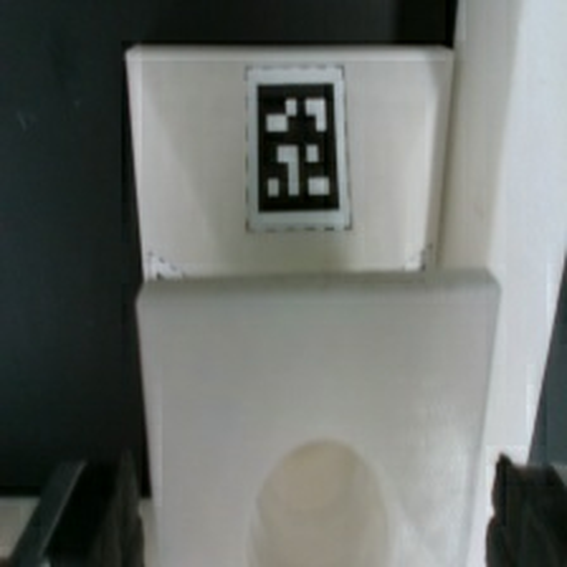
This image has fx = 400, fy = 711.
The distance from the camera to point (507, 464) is 8.0 cm.
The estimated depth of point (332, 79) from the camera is 10.4 cm.
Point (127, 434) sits 13.6 cm from the camera.
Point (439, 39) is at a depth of 11.6 cm.
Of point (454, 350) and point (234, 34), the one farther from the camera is point (234, 34).
